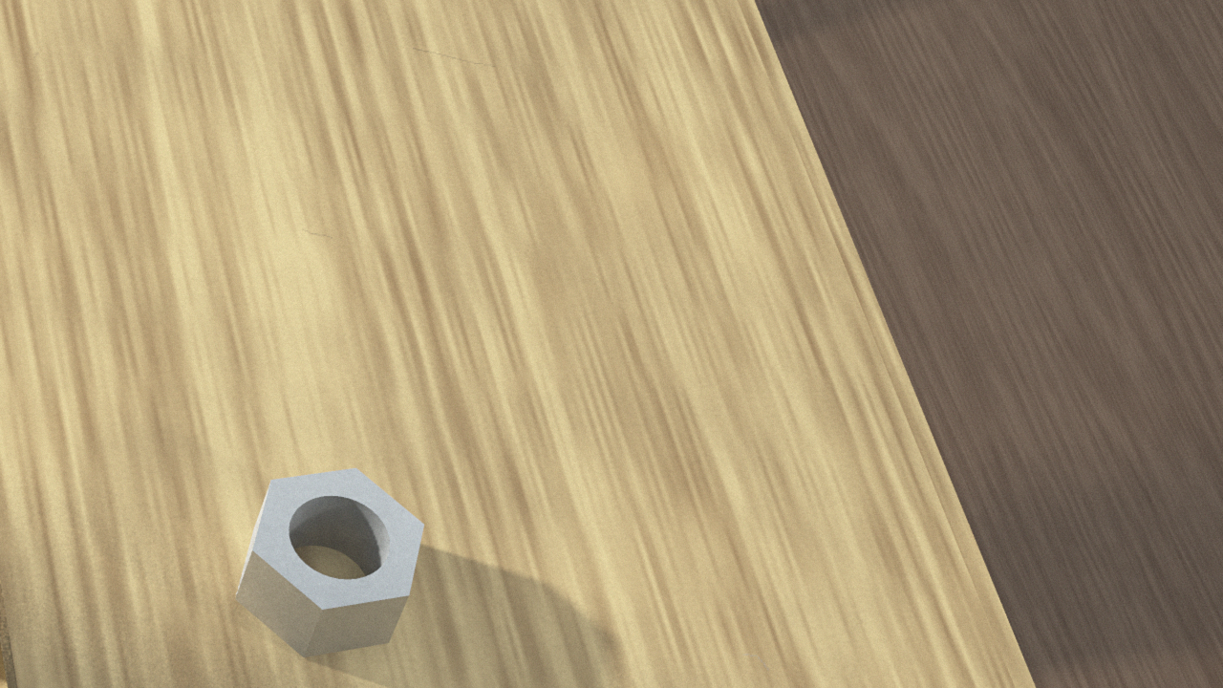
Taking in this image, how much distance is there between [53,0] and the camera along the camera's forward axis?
1.752 feet

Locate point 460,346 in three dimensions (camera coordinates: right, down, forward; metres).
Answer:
(-0.027, 0.000, 0.508)

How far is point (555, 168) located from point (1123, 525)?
49.90 inches

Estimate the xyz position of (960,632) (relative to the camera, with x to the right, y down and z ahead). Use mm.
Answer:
(61, 50, 500)

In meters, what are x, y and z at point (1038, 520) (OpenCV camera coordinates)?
(0.260, 0.107, 1.743)

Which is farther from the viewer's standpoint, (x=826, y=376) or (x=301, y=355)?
(x=826, y=376)

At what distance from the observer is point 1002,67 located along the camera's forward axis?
6.634 feet

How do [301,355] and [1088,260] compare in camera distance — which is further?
[1088,260]

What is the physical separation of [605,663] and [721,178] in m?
0.12

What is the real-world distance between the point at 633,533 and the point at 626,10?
135 millimetres

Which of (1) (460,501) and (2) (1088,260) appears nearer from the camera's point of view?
(1) (460,501)

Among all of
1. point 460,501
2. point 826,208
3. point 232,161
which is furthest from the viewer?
point 826,208

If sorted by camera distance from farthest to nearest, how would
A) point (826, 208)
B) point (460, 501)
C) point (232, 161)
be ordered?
point (826, 208)
point (232, 161)
point (460, 501)

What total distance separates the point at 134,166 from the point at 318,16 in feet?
0.19

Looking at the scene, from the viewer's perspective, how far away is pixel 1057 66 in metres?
2.04

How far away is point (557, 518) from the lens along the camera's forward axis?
48.9 centimetres

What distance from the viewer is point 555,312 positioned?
20.50 inches

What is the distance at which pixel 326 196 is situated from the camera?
20.57 inches

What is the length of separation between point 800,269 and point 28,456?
6.24 inches

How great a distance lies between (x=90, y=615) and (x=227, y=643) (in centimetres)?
2.2

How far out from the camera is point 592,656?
472mm

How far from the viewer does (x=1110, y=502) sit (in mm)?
1772

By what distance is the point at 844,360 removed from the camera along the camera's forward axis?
53.5 cm
